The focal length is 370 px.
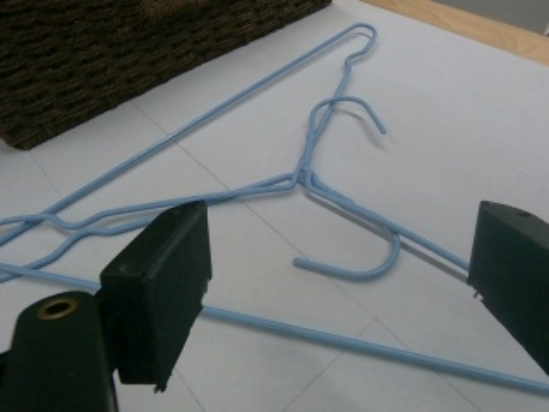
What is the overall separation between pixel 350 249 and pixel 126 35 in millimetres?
260

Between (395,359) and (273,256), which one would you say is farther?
(273,256)

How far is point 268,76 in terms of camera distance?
0.349m

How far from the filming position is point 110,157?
0.307 meters

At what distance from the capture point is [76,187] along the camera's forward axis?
0.948 ft

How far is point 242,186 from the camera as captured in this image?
0.887ft

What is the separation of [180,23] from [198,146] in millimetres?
130

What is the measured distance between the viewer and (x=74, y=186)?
290 millimetres

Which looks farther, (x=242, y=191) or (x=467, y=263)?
(x=242, y=191)

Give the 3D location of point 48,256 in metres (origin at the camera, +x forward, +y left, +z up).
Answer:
(0.246, 0.141, -0.032)

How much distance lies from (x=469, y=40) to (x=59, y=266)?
40.9 centimetres

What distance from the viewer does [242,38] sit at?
394 mm

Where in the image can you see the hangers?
(304, 175)

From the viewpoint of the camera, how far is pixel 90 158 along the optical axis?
1.010ft

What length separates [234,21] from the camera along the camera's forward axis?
1.237ft

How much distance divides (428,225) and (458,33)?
29.2 centimetres

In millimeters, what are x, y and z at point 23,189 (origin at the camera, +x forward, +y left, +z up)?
(294, 187, 12)

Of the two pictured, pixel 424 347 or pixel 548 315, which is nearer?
pixel 548 315
